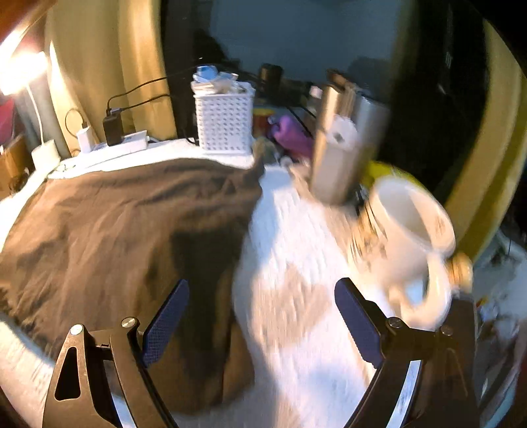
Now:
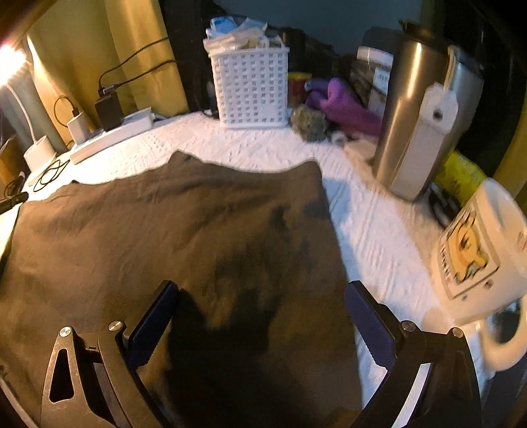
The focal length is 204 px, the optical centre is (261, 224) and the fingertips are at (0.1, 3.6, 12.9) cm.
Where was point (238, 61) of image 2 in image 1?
[214, 103]
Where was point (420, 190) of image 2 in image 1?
[341, 196]
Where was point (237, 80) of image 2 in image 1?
[213, 117]
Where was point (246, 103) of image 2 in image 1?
[219, 135]
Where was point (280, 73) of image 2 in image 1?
[245, 112]
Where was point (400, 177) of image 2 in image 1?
[321, 186]
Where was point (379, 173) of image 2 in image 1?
[311, 185]
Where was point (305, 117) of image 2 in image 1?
[262, 146]
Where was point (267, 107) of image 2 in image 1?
[234, 138]
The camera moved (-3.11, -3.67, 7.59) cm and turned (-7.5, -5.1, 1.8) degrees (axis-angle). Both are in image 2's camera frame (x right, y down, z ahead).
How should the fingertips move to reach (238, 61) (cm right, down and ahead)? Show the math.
Same point in image 1: (214, 103)
Lens distortion: too large to triangulate
Estimated depth ~ 18.2 cm
Right of the camera ~ -2.7 cm
Down from the camera ~ -19.2 cm
From the fingertips = (right, down, depth) - fingertips = (-2.7, -19.2, 18.2) - (0.1, 3.6, 12.9) = (-2.8, -22.8, 5.3) cm
If I closed now, would that point be between the fingertips? no
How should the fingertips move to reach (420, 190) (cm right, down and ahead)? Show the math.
Same point in image 1: (341, 196)
Lens distortion: too large to triangulate
Estimated depth ~ 14.0 cm
Right of the camera ~ 14.2 cm
Down from the camera ~ -3.1 cm
From the fingertips = (right, down, depth) - fingertips = (14.2, -3.1, 14.0) - (0.1, 3.6, 12.9) = (14.1, -6.7, 1.1) cm
If I closed now, would that point be between the fingertips? no
